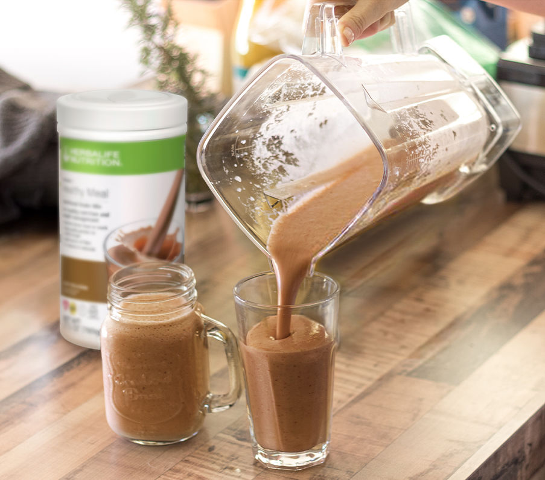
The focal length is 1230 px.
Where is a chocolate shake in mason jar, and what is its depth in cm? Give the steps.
Pixel: (160, 354)
Edges: (152, 262), (167, 443)
Apparent size = sqrt((167 - 152)^2 + (443 - 262)^2) = 182 px
True size: about 13.4 cm
Distance = focal length * true size / apparent size = 1230 * 13.4 / 182 = 90.6 cm
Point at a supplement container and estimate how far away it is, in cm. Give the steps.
Pixel: (116, 195)
Edges: (84, 345), (136, 90)
Apparent size = sqrt((136 - 84)^2 + (345 - 90)^2) = 260 px
True size: about 21.4 cm
Distance = focal length * true size / apparent size = 1230 * 21.4 / 260 = 101.2 cm
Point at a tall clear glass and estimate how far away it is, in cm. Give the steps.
Pixel: (288, 369)
Edges: (272, 274), (292, 469)
Apparent size = sqrt((292 - 272)^2 + (469 - 274)^2) = 196 px
True size: about 14.0 cm
Distance = focal length * true size / apparent size = 1230 * 14.0 / 196 = 87.9 cm
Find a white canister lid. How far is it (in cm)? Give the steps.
Pixel: (122, 110)
Edges: (57, 110), (186, 110)
Apparent size = 186 - 57 = 129 px
True size: about 10.4 cm
Distance = focal length * true size / apparent size = 1230 * 10.4 / 129 = 99.2 cm
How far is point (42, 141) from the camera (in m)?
1.254
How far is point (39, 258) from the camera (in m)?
1.250
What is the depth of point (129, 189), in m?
0.999
